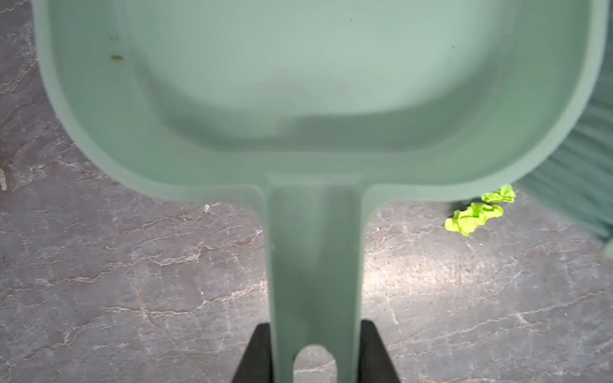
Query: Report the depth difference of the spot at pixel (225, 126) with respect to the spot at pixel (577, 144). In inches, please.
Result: -0.9 inches
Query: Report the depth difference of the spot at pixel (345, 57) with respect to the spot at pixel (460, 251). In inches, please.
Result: -5.2 inches
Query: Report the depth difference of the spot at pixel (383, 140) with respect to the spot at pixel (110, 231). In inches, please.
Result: -5.1 inches
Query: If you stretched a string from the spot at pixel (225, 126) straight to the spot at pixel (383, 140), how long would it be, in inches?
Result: 2.3 inches
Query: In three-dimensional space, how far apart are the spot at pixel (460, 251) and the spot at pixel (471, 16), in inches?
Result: 7.2 inches
